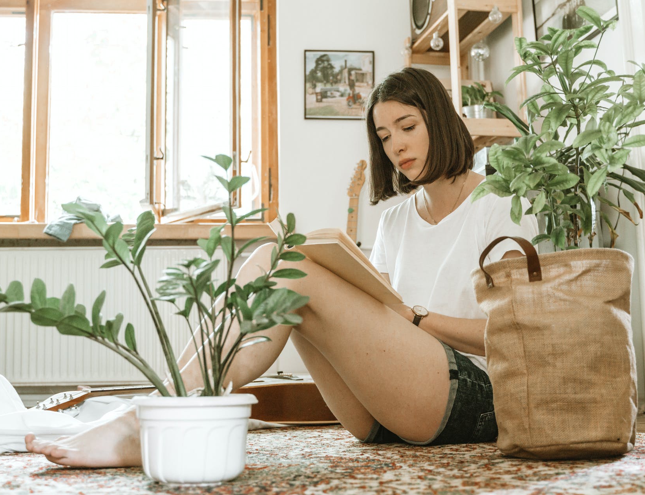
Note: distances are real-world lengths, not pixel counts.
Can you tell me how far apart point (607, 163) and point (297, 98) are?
2.04m

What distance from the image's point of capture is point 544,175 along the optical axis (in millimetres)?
1258

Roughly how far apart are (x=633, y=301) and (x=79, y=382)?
90.0 inches

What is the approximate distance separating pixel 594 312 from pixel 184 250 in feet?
7.70

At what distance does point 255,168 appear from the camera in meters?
3.30

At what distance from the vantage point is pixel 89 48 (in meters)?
3.34

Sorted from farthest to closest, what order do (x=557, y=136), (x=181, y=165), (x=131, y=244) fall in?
(x=181, y=165)
(x=557, y=136)
(x=131, y=244)

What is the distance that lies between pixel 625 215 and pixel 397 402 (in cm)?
112

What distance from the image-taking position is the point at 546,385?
958mm

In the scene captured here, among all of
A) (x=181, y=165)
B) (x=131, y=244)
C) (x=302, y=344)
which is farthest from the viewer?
(x=181, y=165)

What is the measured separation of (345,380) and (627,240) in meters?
1.32

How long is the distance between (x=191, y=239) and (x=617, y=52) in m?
1.92

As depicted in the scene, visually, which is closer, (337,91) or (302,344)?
(302,344)

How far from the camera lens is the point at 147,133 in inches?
112

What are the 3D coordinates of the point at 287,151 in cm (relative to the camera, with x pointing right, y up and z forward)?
(-17, 45, 312)

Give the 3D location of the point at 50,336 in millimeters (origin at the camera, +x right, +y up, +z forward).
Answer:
(-1223, -400, 2969)

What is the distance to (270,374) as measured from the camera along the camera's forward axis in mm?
2952

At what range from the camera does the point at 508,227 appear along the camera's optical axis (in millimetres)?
1214

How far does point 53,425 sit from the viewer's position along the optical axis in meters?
1.37

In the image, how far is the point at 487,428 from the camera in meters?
1.21

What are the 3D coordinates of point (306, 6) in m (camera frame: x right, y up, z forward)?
(-0.08, 1.16, 3.19)

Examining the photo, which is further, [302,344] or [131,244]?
[302,344]

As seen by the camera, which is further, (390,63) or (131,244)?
(390,63)
